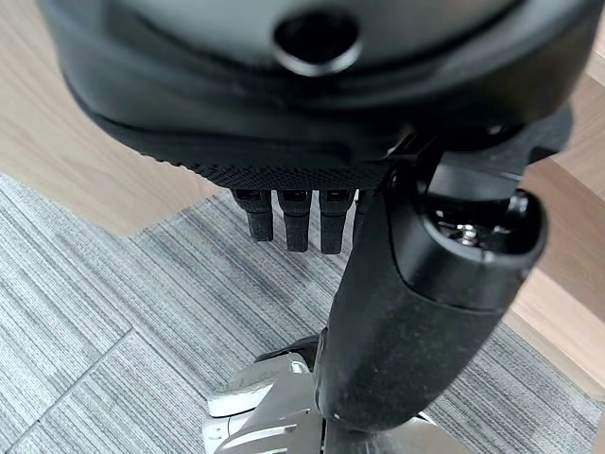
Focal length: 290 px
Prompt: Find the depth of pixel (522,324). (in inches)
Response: Around 21.3 inches

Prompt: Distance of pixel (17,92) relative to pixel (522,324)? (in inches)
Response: Around 31.3 inches

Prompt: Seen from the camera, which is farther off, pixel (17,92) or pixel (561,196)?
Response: Pixel (561,196)

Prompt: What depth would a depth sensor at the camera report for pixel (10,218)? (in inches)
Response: Around 23.1 inches

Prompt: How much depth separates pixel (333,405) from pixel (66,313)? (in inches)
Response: Around 18.7 inches

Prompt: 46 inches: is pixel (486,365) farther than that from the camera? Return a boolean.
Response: False

